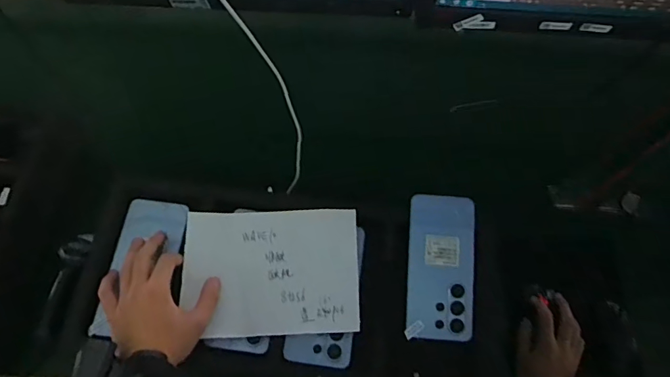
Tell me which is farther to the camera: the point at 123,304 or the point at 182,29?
the point at 182,29

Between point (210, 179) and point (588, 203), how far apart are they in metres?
0.62

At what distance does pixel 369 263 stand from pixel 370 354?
0.10 meters

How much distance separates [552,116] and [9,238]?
918 mm

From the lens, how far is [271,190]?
599 mm

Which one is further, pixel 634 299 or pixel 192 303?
pixel 634 299

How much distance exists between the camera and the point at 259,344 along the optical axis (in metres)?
0.53

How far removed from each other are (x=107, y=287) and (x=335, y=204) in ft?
0.92

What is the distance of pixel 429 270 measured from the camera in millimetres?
548

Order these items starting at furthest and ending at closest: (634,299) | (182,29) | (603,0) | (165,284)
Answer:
(634,299), (182,29), (165,284), (603,0)

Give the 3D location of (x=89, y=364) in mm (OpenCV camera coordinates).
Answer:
(-243, 175, 463)

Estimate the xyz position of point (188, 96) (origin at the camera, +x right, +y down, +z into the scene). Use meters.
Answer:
(-0.184, -0.115, 0.587)

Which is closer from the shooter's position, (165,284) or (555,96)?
(165,284)

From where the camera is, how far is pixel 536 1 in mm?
447

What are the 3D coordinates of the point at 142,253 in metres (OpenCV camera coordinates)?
(-0.228, 0.077, 0.551)

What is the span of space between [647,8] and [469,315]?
357mm

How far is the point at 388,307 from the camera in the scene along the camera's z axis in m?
0.54

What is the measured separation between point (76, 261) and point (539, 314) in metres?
0.72

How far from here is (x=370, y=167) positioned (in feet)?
1.92

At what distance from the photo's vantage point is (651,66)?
59.0 centimetres

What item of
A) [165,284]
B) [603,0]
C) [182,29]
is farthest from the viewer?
[182,29]

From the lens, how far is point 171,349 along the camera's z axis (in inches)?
19.13

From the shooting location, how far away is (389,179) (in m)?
0.58
